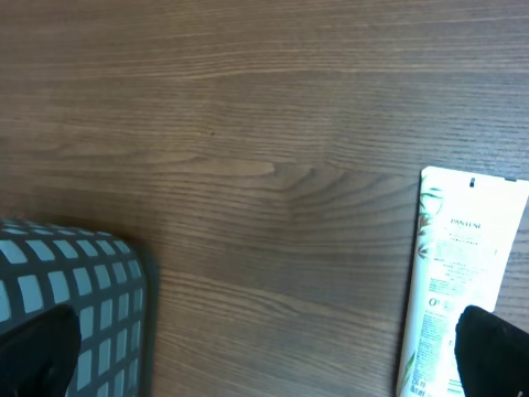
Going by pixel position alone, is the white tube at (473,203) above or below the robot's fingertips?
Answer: The white tube at (473,203) appears above the robot's fingertips in the image.
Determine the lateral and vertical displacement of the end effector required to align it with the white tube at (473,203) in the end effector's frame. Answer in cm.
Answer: Move 16.7 cm right and 5.4 cm down.
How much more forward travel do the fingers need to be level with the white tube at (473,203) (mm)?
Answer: 182 mm from the fingertips.
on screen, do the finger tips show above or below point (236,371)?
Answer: The finger tips appear above point (236,371) in the 2D image.
